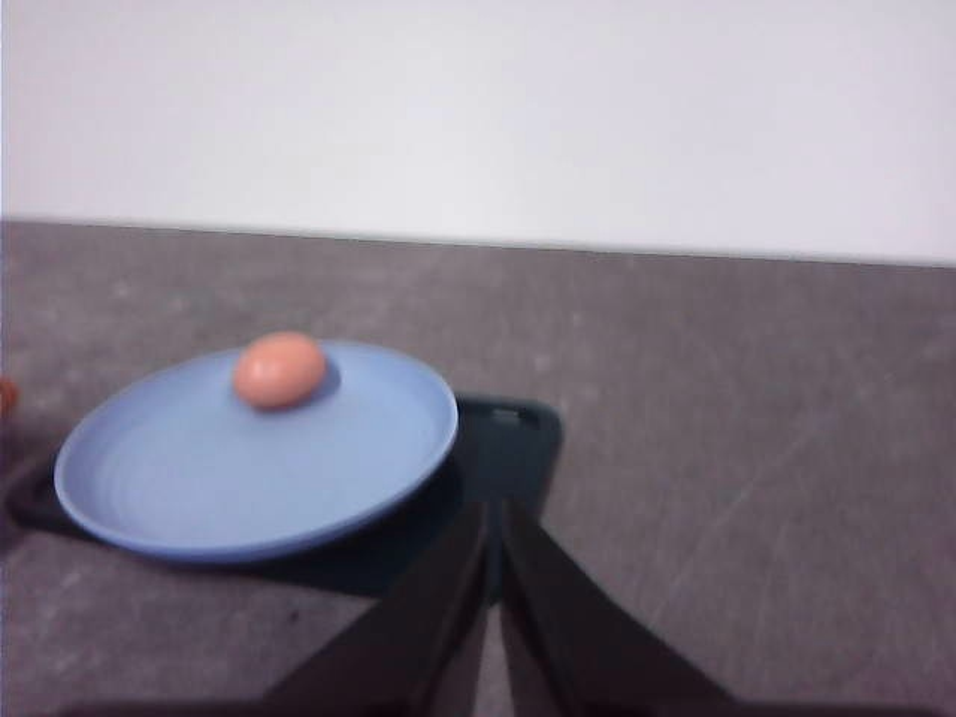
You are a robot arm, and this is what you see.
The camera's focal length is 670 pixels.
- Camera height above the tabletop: 22.5 centimetres
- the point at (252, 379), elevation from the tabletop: 3.5 centimetres
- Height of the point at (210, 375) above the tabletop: 2.4 centimetres
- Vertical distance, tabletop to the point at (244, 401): 1.9 centimetres
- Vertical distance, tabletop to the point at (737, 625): 0.0 centimetres
